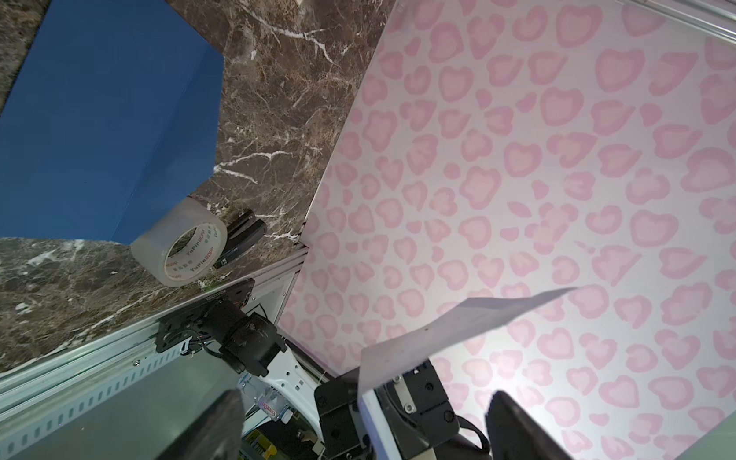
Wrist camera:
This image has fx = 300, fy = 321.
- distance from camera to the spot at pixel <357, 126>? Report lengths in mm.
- About 728 mm.
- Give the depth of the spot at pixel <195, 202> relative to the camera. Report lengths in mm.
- About 377 mm.
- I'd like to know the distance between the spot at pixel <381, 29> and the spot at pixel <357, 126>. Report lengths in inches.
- About 8.1 in.
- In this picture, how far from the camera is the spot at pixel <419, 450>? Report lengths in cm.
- About 20.7 cm.
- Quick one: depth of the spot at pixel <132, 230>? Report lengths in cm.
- About 32.0 cm.
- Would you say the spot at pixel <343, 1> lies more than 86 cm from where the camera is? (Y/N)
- N.
